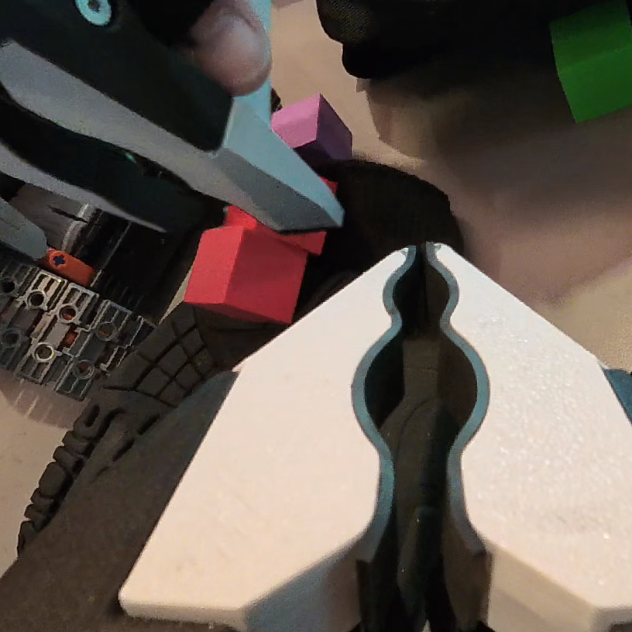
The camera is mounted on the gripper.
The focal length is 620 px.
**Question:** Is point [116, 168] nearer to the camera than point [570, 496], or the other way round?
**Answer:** point [570, 496]

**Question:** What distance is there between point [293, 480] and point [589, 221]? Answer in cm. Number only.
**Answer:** 15.1

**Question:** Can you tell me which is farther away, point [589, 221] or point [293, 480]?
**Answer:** point [589, 221]

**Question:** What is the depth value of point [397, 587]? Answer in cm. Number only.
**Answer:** 15.8

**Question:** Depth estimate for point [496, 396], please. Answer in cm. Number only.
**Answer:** 8.7

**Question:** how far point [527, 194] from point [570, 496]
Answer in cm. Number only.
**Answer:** 15.7

